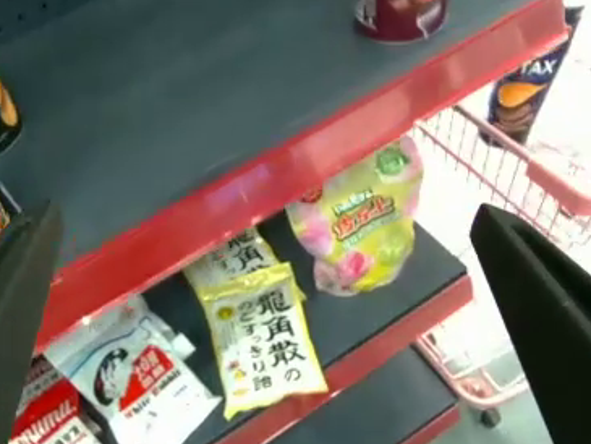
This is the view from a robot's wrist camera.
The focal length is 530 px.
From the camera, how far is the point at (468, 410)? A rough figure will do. 111 cm
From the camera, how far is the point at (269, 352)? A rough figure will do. 67 cm
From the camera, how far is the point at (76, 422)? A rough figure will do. 61 cm
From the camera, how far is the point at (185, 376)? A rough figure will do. 65 cm
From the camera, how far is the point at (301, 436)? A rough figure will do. 100 cm
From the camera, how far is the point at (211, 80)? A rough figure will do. 39 cm
